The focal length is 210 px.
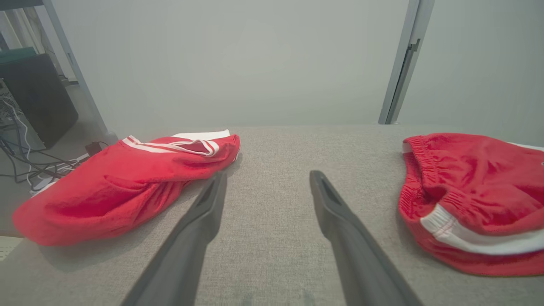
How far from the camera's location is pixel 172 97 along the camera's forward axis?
67.3 cm

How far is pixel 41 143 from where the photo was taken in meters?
1.090

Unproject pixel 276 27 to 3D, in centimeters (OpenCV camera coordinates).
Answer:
(1.2, -33.2, 57.5)

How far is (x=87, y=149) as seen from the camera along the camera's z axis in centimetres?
106.0

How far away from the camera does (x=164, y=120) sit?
0.719m

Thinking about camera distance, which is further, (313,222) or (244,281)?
(313,222)

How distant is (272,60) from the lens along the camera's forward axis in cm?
62.1

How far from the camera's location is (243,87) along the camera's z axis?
662mm

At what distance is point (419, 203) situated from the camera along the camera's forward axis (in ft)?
0.724

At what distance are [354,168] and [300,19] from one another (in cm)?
46.8

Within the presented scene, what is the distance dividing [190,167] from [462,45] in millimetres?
814

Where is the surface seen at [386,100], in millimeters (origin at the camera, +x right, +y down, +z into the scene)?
(378, -157, 695)

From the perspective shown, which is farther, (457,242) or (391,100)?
(391,100)

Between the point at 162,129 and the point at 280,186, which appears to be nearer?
the point at 280,186

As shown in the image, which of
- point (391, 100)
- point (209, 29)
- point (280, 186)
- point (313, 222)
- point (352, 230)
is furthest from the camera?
point (391, 100)

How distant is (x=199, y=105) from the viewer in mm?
689

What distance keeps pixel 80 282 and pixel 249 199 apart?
17.1cm

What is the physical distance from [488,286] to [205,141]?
299 mm

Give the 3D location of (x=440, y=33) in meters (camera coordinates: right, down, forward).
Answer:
(0.482, -0.330, 0.583)

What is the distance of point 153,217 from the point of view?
0.730ft

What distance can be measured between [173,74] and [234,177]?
1.664 feet

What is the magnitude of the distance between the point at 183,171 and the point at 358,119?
0.644 meters

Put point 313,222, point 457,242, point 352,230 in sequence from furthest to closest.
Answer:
1. point 313,222
2. point 457,242
3. point 352,230
